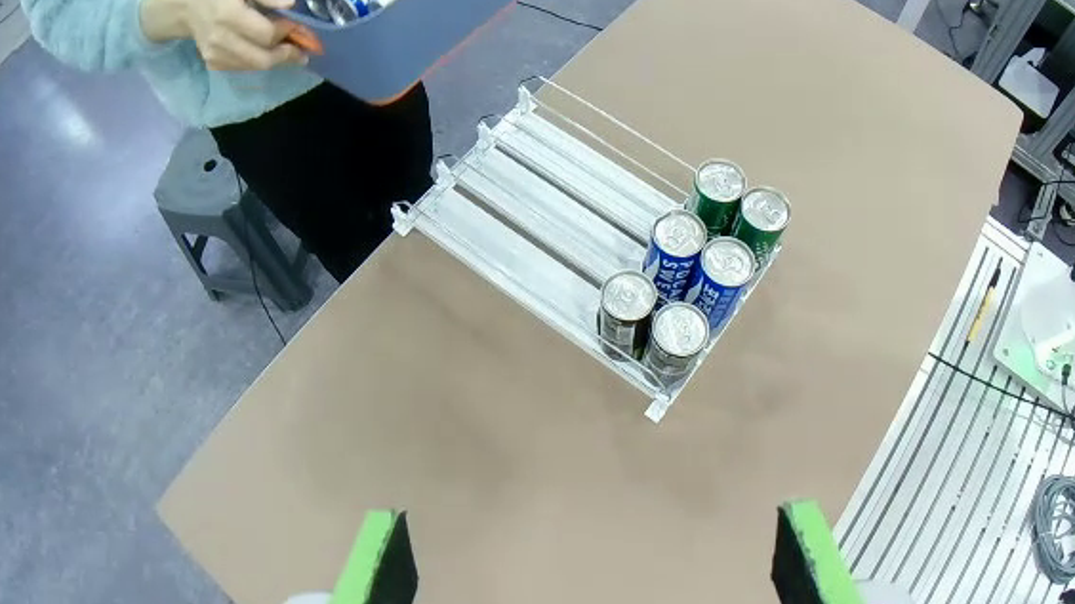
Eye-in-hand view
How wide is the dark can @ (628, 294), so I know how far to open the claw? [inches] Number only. 1.8
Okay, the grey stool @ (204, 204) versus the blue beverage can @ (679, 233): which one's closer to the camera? blue beverage can
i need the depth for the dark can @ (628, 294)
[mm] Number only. 625
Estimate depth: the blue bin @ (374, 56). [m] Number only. 0.549
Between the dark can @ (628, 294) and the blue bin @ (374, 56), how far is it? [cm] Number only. 31.2
